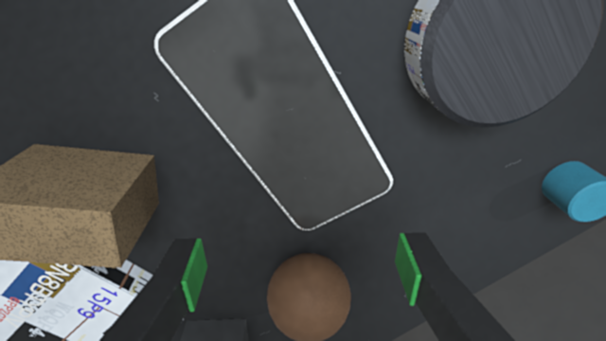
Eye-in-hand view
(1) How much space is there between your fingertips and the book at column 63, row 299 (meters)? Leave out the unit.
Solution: 0.228
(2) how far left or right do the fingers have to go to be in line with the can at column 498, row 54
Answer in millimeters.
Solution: 95 to the right
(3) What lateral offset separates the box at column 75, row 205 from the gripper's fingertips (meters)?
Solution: 0.111 to the left
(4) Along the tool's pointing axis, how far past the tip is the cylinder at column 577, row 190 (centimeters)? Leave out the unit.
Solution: 8.3
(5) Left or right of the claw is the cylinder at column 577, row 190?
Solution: right
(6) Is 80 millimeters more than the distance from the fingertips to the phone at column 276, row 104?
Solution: No.
